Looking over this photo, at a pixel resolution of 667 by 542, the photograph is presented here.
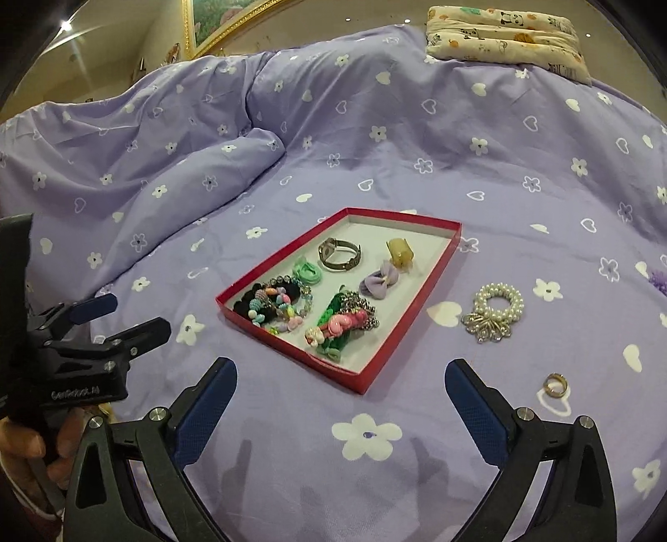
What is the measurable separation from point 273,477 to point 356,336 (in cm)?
14.9

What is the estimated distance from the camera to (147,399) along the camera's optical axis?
0.21 m

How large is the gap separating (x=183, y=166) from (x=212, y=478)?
729mm

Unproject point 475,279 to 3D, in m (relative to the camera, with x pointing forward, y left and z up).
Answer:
(0.279, -0.165, 0.009)

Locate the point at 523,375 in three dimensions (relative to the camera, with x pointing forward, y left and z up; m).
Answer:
(0.165, -0.154, -0.074)

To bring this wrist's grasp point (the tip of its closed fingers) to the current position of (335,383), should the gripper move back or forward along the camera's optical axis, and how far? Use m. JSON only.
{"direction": "forward", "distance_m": 0.063}

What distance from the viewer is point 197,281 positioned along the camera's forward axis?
0.36 metres

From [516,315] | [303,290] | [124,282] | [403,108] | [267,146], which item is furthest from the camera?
[267,146]

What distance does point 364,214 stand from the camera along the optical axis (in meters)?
0.44

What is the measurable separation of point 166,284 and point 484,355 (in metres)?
0.47

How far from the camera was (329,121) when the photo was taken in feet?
1.97

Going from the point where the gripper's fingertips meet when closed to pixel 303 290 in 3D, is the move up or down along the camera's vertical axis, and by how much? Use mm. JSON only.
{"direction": "up", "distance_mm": 32}

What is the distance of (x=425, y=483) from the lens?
0.355 feet

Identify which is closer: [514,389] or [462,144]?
[514,389]

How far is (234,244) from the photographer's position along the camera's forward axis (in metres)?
0.46

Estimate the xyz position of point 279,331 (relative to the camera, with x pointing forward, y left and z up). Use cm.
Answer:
(26.3, 6.2, -4.8)

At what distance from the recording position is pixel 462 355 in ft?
0.65

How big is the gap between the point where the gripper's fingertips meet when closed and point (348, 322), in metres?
0.10

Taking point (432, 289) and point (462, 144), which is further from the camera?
point (462, 144)

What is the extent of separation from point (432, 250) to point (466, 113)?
1.246 ft

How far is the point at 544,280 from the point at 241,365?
357mm

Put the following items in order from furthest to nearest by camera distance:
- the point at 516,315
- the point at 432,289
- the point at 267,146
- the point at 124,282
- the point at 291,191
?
the point at 267,146
the point at 291,191
the point at 124,282
the point at 432,289
the point at 516,315

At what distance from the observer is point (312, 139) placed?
2.168ft

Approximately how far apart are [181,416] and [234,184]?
0.71 meters

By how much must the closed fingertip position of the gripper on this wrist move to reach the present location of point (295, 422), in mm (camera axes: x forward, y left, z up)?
(29, 31, -57)

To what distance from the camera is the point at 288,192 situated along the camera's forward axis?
607 mm

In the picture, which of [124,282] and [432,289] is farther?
[124,282]
